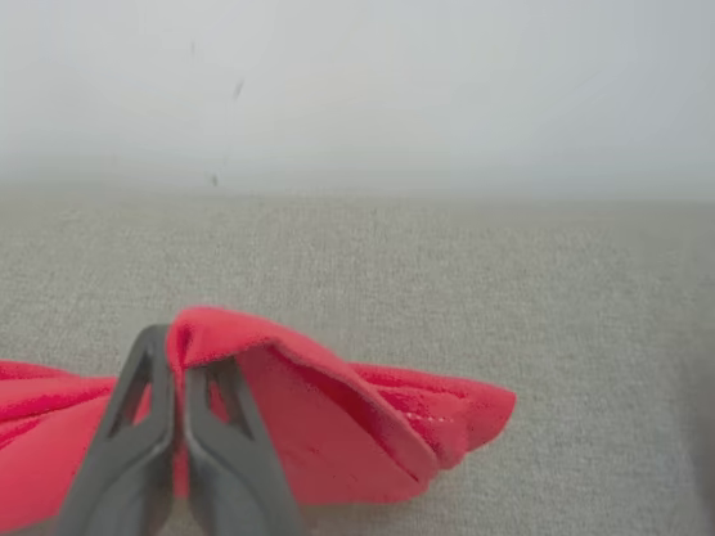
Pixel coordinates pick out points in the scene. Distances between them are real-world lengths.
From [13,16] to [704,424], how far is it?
1.575ft

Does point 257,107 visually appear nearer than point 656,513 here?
No

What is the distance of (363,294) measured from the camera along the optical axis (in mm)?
327

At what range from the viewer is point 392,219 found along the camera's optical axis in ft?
1.250

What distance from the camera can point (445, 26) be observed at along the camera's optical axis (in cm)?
44.6

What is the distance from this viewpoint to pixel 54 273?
0.323 meters

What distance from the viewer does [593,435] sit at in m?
0.281

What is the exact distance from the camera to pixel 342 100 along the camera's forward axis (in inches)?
19.12

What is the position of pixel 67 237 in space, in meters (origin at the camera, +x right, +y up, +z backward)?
(-0.170, 0.019, -0.348)

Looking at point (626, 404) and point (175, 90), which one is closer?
point (626, 404)

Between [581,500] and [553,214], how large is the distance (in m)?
0.180

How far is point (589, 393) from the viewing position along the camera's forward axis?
296 mm

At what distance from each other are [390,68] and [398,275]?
0.193m

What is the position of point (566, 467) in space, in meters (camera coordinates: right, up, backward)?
(0.079, -0.078, -0.269)

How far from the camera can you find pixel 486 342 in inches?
12.26

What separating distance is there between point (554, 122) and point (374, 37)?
0.147 m

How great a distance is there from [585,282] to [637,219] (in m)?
0.071

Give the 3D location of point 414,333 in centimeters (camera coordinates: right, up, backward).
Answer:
(2.5, -3.1, -31.0)

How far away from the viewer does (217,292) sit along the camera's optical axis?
31.9 centimetres

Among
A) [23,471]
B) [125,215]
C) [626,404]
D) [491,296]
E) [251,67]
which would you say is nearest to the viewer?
[23,471]

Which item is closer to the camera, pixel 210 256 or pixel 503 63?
pixel 210 256

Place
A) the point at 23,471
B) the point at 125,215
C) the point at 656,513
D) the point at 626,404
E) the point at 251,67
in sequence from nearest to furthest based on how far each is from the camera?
the point at 23,471
the point at 656,513
the point at 626,404
the point at 125,215
the point at 251,67

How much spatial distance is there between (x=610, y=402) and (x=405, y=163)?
28.0 cm
